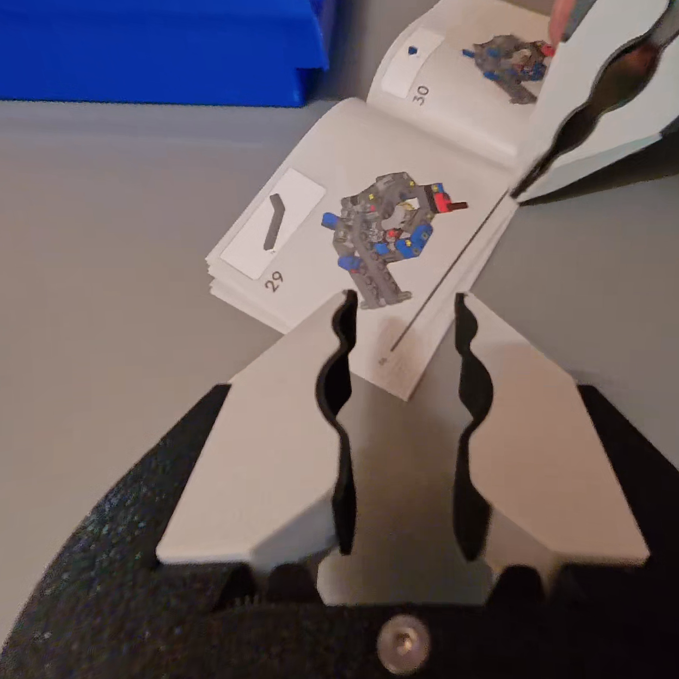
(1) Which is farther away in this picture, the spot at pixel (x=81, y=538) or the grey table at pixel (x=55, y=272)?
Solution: The grey table at pixel (x=55, y=272) sits farther back.
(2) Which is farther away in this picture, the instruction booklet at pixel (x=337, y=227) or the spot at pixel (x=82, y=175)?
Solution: The spot at pixel (x=82, y=175) sits farther back.
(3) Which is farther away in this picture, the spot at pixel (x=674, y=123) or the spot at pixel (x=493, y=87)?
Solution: The spot at pixel (x=493, y=87) sits farther back.
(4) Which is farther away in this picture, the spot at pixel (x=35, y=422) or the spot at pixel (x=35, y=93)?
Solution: The spot at pixel (x=35, y=93) sits farther back.
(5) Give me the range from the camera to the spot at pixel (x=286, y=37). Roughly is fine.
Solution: That's 214 mm.
